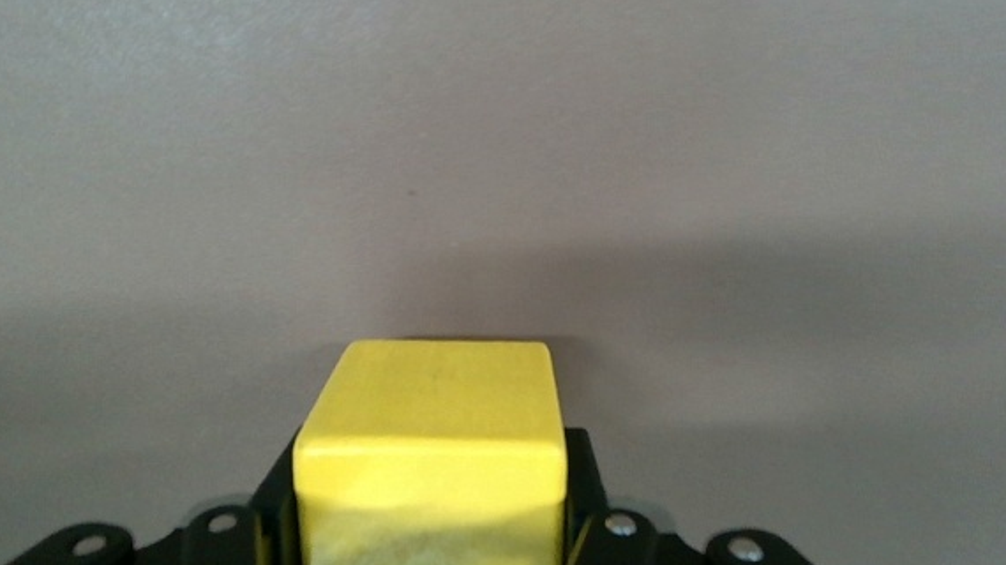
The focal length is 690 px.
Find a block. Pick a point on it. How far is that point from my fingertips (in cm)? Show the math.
Where the fingertips would meet: at (446, 466), depth ≈ 16.4 cm
Block: at (429, 445), depth ≈ 12.7 cm
Forward = object depth - fingertip depth = 12.7 - 16.4 = -3.7 cm
Right of the fingertips ≈ -0.1 cm
Down from the fingertips ≈ -1.7 cm
Total distance = sqrt(forward^2 + right^2 + down^2) = sqrt((-3.7)^2 + (-0.1)^2 + (-1.7)^2) = 4.1 cm
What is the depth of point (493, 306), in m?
0.182
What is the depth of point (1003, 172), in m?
0.174
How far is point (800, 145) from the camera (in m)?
0.175
